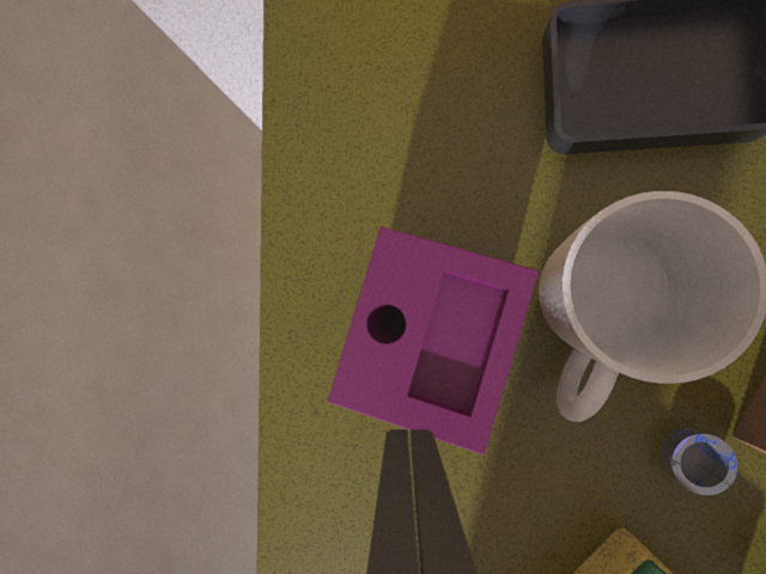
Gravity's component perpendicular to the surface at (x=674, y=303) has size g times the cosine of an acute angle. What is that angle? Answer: 83 degrees
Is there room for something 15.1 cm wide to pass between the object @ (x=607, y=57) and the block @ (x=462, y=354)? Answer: no
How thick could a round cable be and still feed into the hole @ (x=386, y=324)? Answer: 1.7 cm
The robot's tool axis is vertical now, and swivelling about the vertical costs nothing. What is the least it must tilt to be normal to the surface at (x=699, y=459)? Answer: 0 degrees
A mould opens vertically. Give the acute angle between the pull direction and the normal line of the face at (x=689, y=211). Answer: 88 degrees
